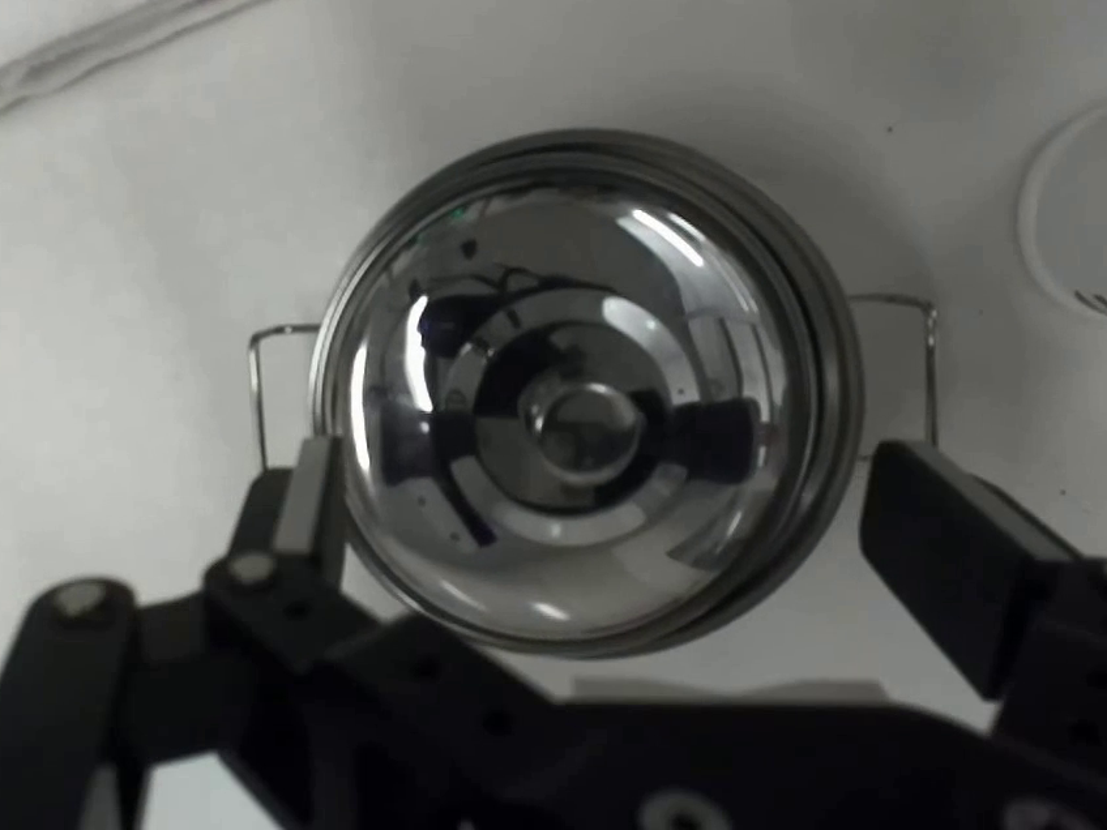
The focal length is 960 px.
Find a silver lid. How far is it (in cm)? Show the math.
Position in the image: (548, 570)
Endpoints: (312, 408), (861, 379)
Span in pixels = sqrt((861 - 312)**2 + (408 - 379)**2) = 550 px
True span ~ 9.7 cm
Distance from the camera = focal length * true span / span in pixels = 960 * 9.7 / 550 = 16.9 cm
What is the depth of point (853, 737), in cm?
9.3
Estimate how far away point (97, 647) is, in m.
0.099
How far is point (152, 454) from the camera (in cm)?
22.6
